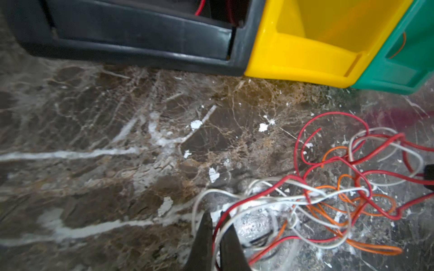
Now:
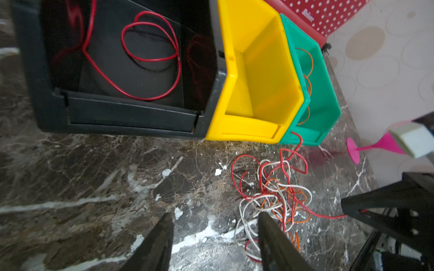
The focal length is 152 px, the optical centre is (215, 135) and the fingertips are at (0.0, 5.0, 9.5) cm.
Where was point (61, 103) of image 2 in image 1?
[36, 5]
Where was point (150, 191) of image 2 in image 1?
[177, 146]
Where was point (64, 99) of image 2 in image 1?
[40, 1]
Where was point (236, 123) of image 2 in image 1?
[293, 48]
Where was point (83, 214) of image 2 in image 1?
[99, 168]
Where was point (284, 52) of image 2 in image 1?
out of view
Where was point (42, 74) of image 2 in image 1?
out of view
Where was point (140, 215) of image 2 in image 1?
[166, 173]
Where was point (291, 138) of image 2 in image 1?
[374, 77]
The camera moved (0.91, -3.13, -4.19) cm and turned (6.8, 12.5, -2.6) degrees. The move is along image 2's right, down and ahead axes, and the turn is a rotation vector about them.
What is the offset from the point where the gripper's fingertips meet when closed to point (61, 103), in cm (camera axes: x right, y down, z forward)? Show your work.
Same point in image 1: (36, 5)
Lens distortion: small
With the camera's turn undone = (36, 5) rotated by (-6.8, -12.5, 2.6) degrees = (-32, -13)
Disparity in y = -13 - 103 = -116 px
Pixels from centre = -13 - 135 = -148 px
Depth = (focal length × move down - pixels from centre × move ahead) / disparity = (152 × (-3.13) - (-148) × (-4.19)) / (-116) = (-475.76 - 620.12) / (-116) = -1095.88 / (-116) = 9.4 cm
Right of the camera = (x - centre x) × depth / focal length = (61 - 215) × 9.4 / 152 = -9.5 cm
Down from the camera = (y - centre y) × depth / focal length = (103 - 135) × 9.4 / 152 = -2.0 cm
From the fingertips = (right, down, depth) - fingertips = (-9.5, -2.0, 9.4) - (0.0, 5.0, 9.5) = (-9.5, -7.0, -0.1) cm
If I closed now, would that point be between the fingertips? no
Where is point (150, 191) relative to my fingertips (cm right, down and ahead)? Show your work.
Same point in image 1: (177, 146)
Lens distortion: small, but non-square pixels can throw off triangulation
Depth ≈ 14.5 cm
Right of the camera ≈ -6.1 cm
Down from the camera ≈ 5.0 cm
From the fingertips = (right, down, depth) - fingertips = (-6.1, 5.0, 14.5) - (0.0, 5.0, 9.5) = (-6.1, 0.0, 5.0) cm
If I closed now, would that point be between the fingertips? no
